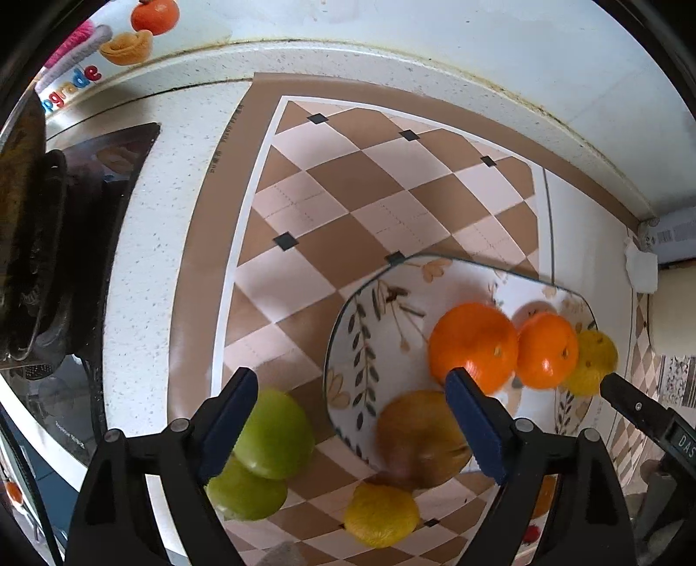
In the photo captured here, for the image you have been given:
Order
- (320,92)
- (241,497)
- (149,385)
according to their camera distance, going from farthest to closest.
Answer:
1. (320,92)
2. (149,385)
3. (241,497)

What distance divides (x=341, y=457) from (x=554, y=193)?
0.339 metres

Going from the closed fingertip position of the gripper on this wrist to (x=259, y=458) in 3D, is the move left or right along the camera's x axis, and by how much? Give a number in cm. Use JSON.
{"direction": "left", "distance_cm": 5.2}

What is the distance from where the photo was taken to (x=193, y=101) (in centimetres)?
18.9

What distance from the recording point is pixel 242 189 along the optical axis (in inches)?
7.39

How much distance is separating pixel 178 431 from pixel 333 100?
0.874ft

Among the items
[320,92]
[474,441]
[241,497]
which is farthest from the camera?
[320,92]

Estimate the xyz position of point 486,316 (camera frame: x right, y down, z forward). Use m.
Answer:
(0.082, 0.013, 0.145)

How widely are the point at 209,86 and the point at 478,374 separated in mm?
359

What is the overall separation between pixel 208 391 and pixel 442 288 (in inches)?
7.54

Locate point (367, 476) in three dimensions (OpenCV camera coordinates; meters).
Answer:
(0.014, 0.148, 0.181)

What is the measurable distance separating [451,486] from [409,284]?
0.191 m

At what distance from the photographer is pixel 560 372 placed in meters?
0.146

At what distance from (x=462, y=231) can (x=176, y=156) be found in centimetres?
26.5

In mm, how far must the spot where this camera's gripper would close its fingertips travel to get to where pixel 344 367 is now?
37

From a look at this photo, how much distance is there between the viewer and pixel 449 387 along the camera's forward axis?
0.108 meters

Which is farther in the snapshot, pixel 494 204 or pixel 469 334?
pixel 494 204

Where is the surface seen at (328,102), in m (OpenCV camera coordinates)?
(-0.020, -0.179, 0.200)

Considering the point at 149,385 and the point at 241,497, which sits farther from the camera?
the point at 149,385

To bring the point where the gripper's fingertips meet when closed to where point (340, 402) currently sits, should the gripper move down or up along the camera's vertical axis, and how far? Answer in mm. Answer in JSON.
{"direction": "down", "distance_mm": 34}

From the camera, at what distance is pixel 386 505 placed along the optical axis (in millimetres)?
143

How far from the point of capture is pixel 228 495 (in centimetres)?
12.5

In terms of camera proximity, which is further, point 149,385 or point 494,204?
point 494,204

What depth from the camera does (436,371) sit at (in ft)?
0.518

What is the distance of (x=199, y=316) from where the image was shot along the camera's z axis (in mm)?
178

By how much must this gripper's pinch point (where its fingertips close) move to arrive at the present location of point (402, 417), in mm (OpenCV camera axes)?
(29, 32, 3)

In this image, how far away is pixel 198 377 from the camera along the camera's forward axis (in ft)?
0.574
